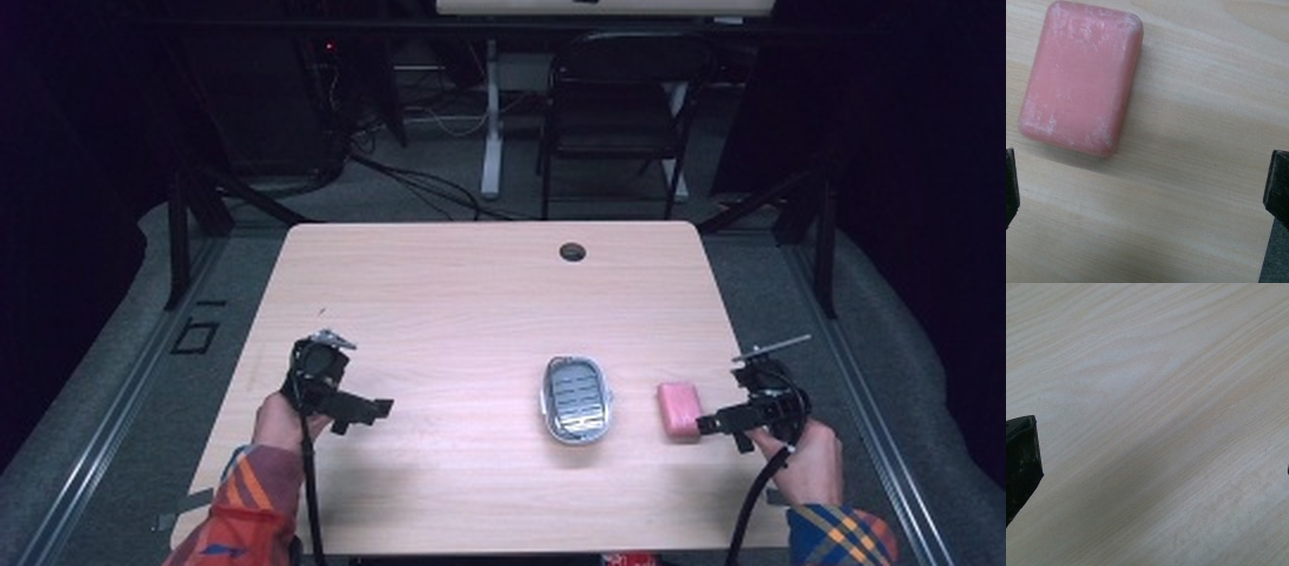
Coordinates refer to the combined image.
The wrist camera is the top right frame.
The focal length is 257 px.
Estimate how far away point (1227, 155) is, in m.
0.152
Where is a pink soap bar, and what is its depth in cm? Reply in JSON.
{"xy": [1081, 79], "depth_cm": 13.1}
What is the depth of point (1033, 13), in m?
0.167
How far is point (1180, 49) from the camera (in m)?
0.157
